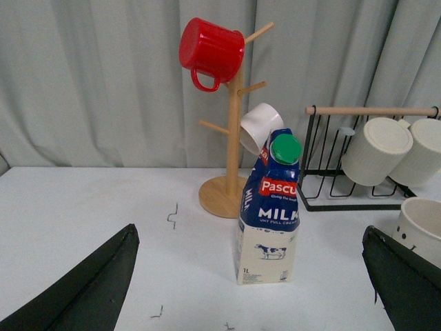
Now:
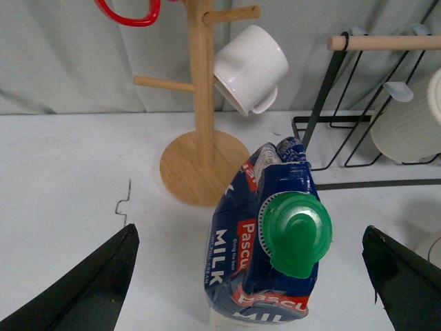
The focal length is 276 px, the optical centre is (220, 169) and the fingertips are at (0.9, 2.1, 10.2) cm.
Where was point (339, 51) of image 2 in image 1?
[312, 115]
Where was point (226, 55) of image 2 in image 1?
[248, 117]
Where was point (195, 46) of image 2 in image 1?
[232, 107]
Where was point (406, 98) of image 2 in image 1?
[351, 133]
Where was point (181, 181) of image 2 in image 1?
[214, 202]
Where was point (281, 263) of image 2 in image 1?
[280, 156]
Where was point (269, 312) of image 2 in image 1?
[277, 206]
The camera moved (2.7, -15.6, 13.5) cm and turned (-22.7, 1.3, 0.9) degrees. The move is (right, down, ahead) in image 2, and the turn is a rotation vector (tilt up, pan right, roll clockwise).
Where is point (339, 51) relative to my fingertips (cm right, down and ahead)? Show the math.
Match in image 1: (312, 115)
Lens distortion: small
Without the rotation = (312, 115) rotated by (22.7, -1.3, -0.9) degrees = (319, -16)
Parallax in y = -16 - 51 = -67 px
Pixels from centre = -16 - 169 = -185 px
Depth = (focal length * move down - pixels from centre * move ahead) / parallax = (276 * (-15.6) - (-185) * 13.5) / (-67) = (-4305.6 - (-2497.5)) / (-67) = -1808.1 / (-67) = 27.0 cm
Right of the camera: about 11.8 cm
Down from the camera: about -11.7 cm
From the fingertips = (right, down, depth) - fingertips = (11.8, -11.7, 27.0) - (0.9, 2.1, 10.2) = (10.9, -13.8, 16.8) cm
Between the fingers? no
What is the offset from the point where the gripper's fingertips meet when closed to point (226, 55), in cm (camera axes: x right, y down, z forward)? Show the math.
Match in image 1: (248, 117)
Lens distortion: small
Without the rotation = (248, 117) rotated by (22.7, -1.3, -0.9) degrees = (244, -13)
Parallax in y = -13 - 55 = -68 px
Pixels from centre = -13 - 169 = -182 px
Depth = (focal length * move down - pixels from centre * move ahead) / parallax = (276 * (-15.6) - (-182) * 13.5) / (-68) = (-4305.6 - (-2457)) / (-68) = -1848.6 / (-68) = 27.2 cm
Right of the camera = (x - centre x) * depth / focal length = (226 - 220) * 27.2 / 276 = 0.6 cm
Down from the camera = (y - centre y) * depth / focal length = (55 - 169) * 27.2 / 276 = -11.2 cm
From the fingertips = (right, down, depth) - fingertips = (0.6, -11.2, 27.2) - (0.9, 2.1, 10.2) = (-0.3, -13.3, 17.0) cm
Between the fingers? no
